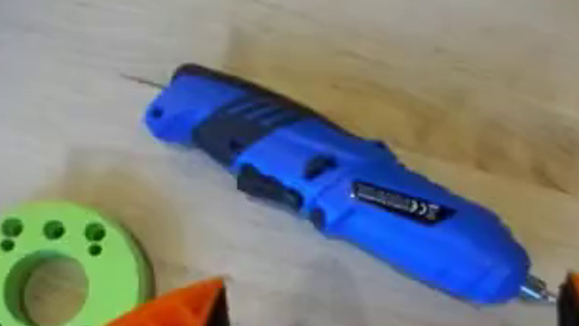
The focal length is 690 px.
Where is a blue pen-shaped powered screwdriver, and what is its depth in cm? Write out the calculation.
Position in the image: (329, 173)
Edges: (334, 237), (380, 143)
Apparent size = √((380 - 334)² + (237 - 143)²) = 105 px
True size ≈ 5.3 cm
Depth = focal length · true size / apparent size = 690 · 5.3 / 105 = 34.8 cm
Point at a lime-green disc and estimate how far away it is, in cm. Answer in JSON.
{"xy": [42, 230], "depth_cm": 33.6}
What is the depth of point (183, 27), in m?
0.386
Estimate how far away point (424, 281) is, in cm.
34.8
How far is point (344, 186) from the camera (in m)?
0.336
